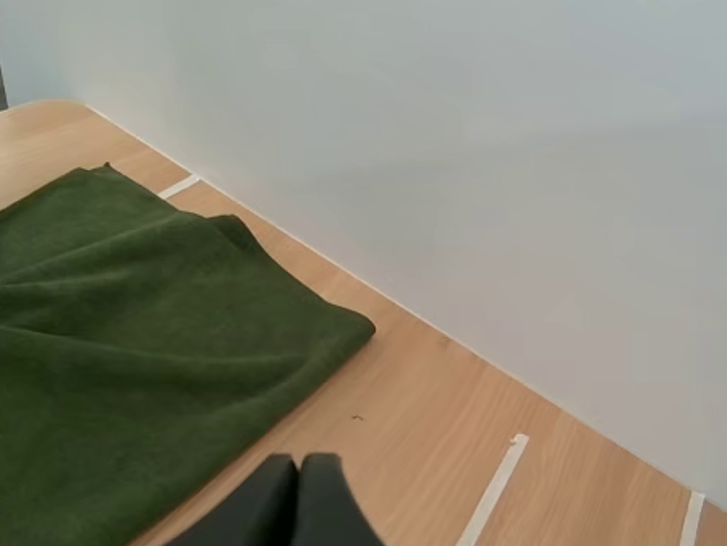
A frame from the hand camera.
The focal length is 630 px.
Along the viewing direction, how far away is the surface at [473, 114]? The camera is 50.8 centimetres from the surface at [473, 114].
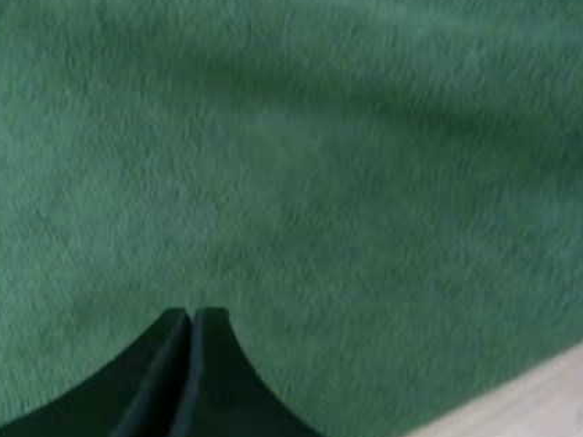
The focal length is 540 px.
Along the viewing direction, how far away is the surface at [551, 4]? The camera is 14.8 centimetres from the surface at [551, 4].
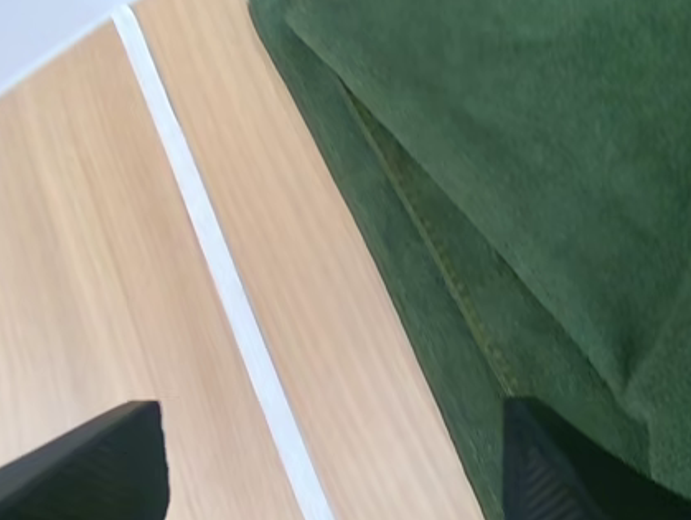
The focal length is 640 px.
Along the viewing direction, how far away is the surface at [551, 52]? The camera is 24.1 centimetres from the surface at [551, 52].
